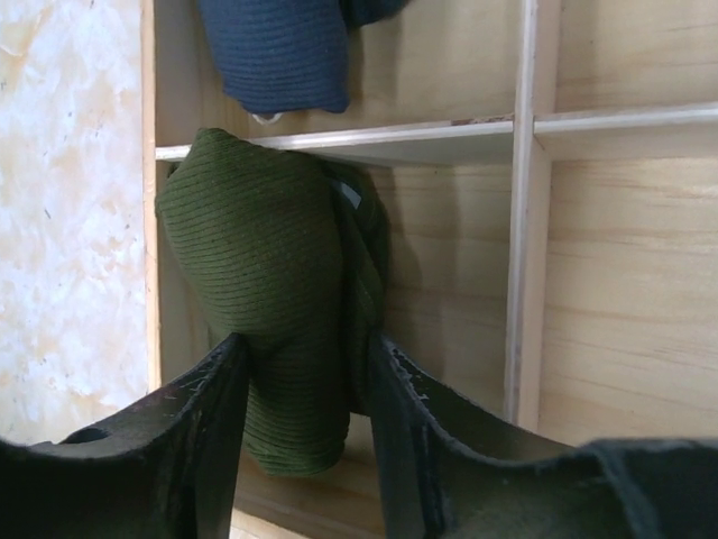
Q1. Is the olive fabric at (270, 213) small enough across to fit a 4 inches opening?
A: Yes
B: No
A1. A

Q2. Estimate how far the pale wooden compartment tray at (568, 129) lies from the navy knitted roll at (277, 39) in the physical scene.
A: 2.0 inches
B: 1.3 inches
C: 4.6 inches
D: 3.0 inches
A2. D

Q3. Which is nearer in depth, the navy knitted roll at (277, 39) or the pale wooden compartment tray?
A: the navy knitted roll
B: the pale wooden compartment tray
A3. B

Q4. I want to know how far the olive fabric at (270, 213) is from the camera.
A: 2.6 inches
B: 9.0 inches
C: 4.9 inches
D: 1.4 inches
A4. C

